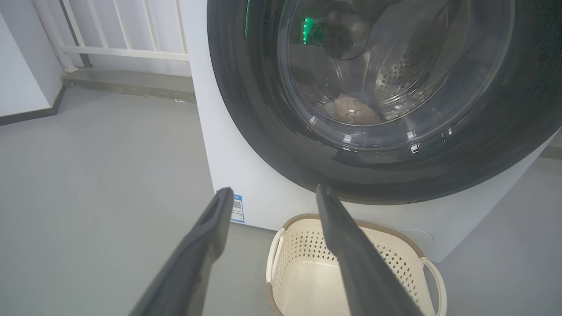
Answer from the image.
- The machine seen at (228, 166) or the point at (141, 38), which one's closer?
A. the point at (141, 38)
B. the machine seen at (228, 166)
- B. the machine seen at (228, 166)
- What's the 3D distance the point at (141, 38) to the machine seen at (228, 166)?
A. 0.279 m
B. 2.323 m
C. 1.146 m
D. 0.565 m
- C. 1.146 m
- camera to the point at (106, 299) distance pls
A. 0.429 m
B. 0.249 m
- A. 0.429 m
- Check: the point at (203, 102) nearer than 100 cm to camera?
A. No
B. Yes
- B. Yes
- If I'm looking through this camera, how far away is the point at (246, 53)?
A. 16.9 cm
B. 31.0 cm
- B. 31.0 cm
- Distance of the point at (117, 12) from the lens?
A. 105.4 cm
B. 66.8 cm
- A. 105.4 cm
